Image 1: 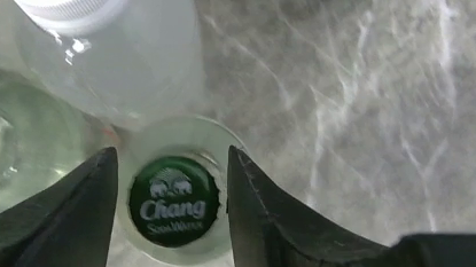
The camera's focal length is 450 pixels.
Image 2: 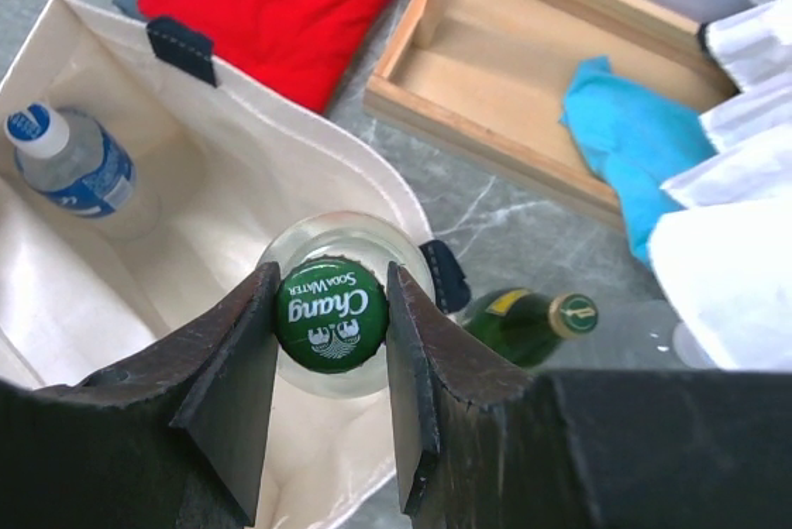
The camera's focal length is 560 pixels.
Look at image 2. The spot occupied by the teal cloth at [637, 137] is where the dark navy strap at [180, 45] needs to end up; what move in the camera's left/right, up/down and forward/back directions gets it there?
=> 37.9 cm to the right, 1.3 cm down, 26.8 cm forward.
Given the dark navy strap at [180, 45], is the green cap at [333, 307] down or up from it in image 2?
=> Down.
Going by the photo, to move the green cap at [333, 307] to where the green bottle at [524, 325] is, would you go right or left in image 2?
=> Right.
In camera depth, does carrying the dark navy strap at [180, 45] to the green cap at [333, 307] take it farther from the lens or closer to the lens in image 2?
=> Closer.
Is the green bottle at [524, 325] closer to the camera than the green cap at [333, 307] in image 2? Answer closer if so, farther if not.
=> Farther.
